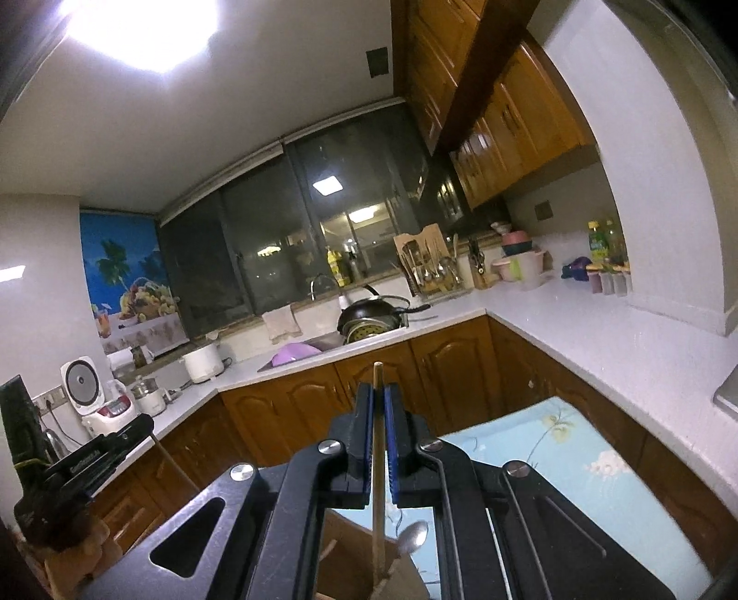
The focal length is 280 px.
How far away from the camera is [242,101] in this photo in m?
1.16

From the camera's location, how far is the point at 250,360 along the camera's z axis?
1782 mm

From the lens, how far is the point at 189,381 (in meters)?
1.64

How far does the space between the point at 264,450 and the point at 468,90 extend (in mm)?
2036

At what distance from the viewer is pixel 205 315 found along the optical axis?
6.708 ft

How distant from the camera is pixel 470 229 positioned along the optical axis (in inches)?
69.56

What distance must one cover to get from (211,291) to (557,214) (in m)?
2.42

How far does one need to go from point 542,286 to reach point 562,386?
2.303 feet

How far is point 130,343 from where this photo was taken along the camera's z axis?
1397 mm

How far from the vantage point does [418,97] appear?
4.253 feet

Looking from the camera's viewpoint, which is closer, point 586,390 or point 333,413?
point 586,390

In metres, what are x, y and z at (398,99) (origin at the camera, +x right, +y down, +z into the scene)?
(0.170, -1.556, 1.600)

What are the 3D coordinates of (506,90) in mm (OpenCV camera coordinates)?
(459, -788, 673)

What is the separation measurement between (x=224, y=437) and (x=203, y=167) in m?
1.87

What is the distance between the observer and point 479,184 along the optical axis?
4.532 feet

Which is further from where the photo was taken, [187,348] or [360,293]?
[187,348]

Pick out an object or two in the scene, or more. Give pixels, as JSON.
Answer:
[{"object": "slim wooden stick", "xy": [378, 466]}]

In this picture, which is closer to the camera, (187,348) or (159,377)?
(159,377)
